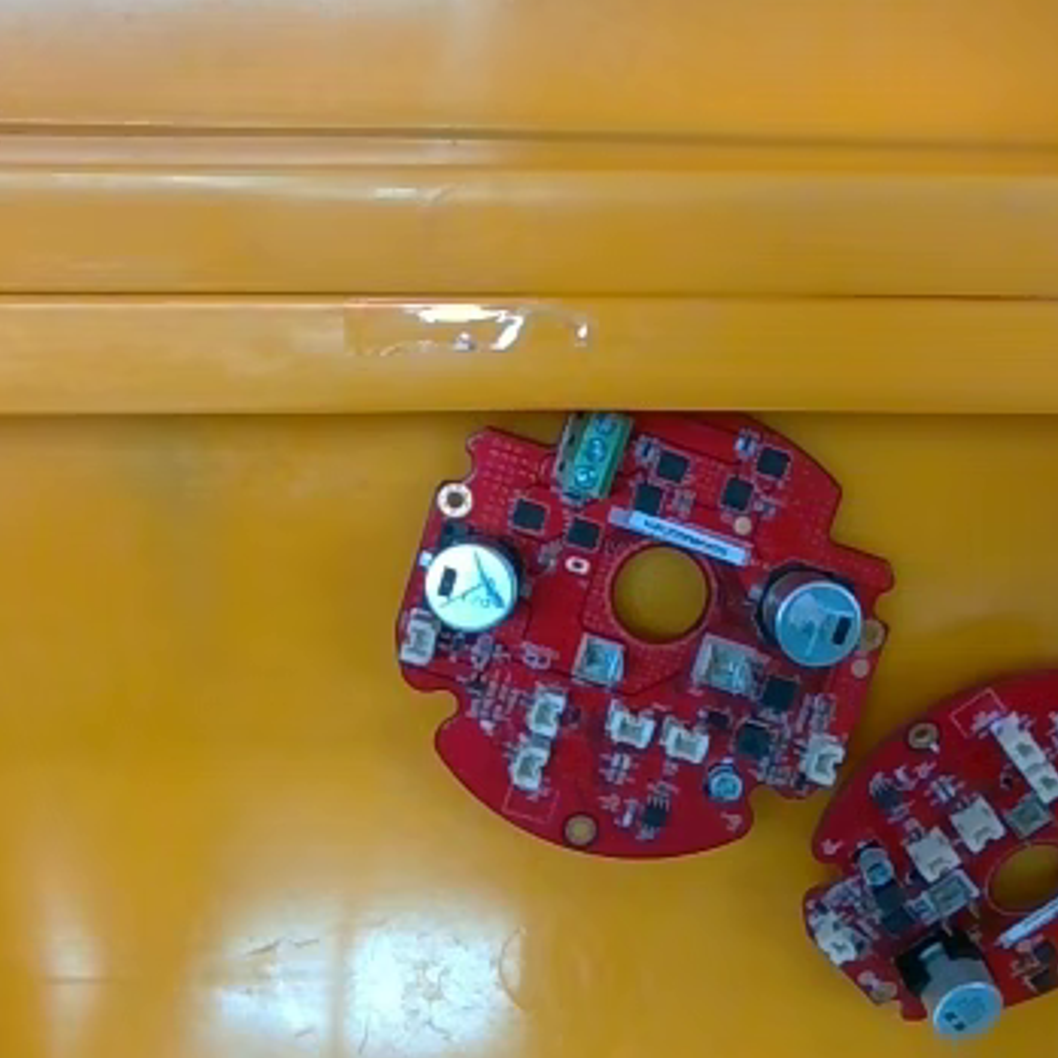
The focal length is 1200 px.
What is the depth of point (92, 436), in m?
0.218
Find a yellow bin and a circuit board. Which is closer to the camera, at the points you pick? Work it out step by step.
Yellow bin: at (1050, 378), depth ≈ 16.2 cm
Circuit board: at (509, 588), depth ≈ 21.3 cm
Compare the depths: 16.2 < 21.3
Closer: yellow bin
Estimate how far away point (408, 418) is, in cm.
22.1
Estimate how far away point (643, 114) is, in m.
0.204
